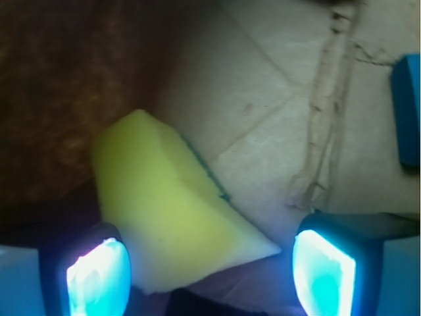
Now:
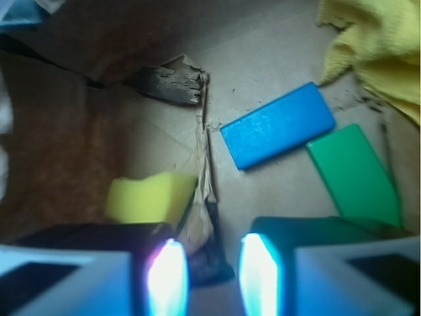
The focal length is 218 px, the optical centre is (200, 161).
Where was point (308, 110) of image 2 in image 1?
out of view
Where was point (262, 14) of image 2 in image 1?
out of view
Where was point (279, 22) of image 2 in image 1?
out of view
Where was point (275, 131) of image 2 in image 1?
out of view
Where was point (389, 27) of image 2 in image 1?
out of view
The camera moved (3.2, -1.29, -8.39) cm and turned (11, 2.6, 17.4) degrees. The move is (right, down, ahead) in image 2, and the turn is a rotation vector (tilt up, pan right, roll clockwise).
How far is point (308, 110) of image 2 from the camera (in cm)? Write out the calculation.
Match in image 1: out of view, so can't triangulate
Depth ≈ 11.4 cm
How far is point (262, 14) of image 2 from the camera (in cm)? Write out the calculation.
Match in image 1: out of view, so can't triangulate
Depth ≈ 13.5 cm
